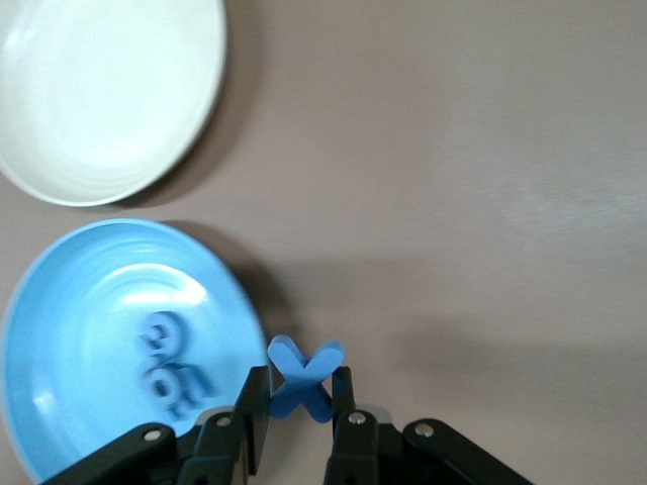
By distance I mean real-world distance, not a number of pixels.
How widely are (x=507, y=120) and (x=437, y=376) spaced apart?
148 mm

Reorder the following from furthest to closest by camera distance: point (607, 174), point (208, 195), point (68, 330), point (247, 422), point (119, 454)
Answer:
point (68, 330)
point (208, 195)
point (607, 174)
point (247, 422)
point (119, 454)

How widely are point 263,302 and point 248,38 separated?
0.169m

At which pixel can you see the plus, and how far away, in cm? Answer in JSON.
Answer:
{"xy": [302, 380], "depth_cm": 14.6}

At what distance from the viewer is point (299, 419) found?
0.241m

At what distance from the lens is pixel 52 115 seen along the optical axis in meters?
0.285

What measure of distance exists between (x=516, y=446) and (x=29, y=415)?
12.56 inches

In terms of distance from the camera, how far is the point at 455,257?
219 mm

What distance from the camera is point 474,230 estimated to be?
0.217m

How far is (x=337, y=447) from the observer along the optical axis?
100 millimetres

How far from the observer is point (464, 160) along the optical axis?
0.218 m

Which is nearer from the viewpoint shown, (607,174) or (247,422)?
(247,422)

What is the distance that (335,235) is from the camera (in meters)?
0.236

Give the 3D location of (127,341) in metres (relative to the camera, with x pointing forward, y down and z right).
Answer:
(0.267, 0.067, -0.136)

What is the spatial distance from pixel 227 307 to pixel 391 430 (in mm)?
144

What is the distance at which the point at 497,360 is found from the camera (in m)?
0.214

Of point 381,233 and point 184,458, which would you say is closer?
point 184,458

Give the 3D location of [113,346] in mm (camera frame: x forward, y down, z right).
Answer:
(270, 71, -148)
